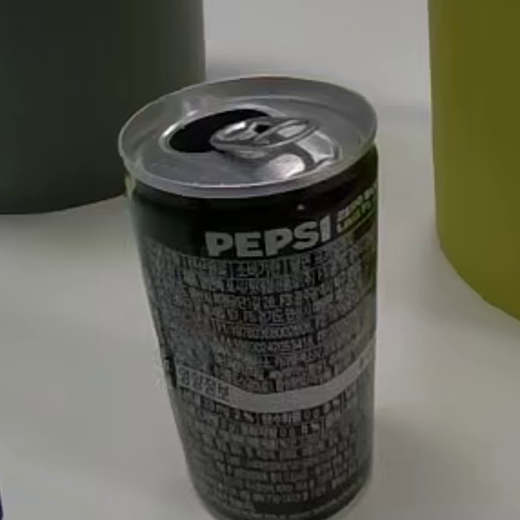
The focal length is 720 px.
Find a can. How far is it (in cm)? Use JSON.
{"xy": [259, 239], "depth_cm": 13.0}
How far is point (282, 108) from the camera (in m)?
0.151
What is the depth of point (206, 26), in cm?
53.6
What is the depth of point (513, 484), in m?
0.192
